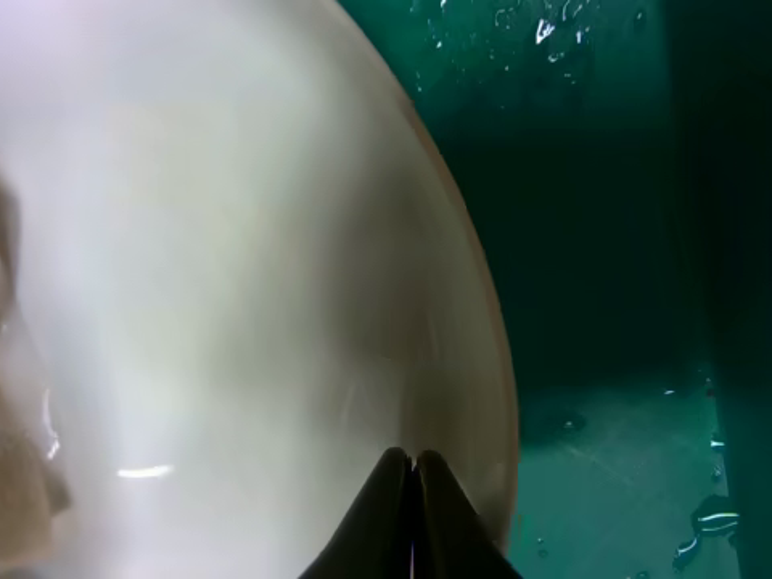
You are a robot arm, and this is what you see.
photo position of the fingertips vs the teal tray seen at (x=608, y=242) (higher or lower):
lower
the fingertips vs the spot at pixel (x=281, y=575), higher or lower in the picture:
higher
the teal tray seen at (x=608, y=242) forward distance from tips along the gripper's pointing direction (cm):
1.0
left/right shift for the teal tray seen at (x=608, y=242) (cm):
3.3 to the right
